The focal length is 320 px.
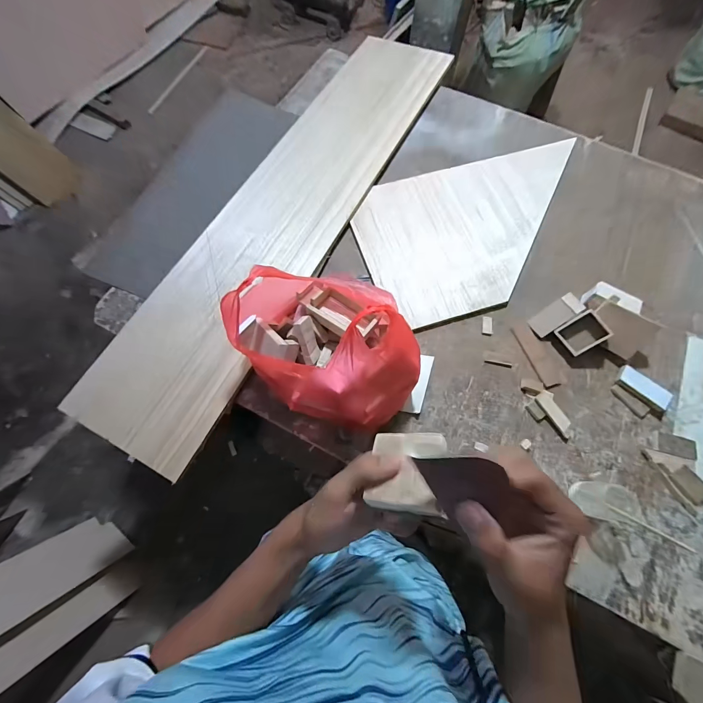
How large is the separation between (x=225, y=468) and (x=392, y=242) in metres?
1.185

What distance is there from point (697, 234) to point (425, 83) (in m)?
0.894

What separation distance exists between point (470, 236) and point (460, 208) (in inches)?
3.65

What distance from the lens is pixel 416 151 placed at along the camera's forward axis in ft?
3.132

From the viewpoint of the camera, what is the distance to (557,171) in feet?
3.023

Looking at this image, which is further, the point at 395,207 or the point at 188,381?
the point at 395,207

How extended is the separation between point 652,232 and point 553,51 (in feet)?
3.728

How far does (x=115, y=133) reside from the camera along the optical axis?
1.983 m

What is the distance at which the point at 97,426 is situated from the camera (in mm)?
674

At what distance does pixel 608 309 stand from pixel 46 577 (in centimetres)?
182.6

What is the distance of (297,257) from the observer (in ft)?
2.629

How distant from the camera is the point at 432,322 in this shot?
756 millimetres

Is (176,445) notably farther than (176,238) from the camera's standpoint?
No

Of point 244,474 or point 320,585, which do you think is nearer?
point 320,585

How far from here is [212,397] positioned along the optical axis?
673 mm

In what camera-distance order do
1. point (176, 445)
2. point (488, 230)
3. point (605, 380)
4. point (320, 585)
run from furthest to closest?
point (488, 230)
point (605, 380)
point (176, 445)
point (320, 585)

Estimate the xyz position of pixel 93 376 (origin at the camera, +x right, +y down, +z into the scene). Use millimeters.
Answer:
(-567, 56, 698)

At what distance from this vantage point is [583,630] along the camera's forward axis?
48.37 inches

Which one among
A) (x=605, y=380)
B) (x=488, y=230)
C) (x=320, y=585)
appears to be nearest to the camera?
(x=320, y=585)

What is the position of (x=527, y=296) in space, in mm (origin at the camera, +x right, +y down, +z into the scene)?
(444, -139, 805)

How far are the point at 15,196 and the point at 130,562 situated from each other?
73.78 inches

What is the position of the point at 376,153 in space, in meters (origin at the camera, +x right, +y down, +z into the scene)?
(0.076, -0.595, 0.954)

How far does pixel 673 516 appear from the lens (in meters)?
0.625
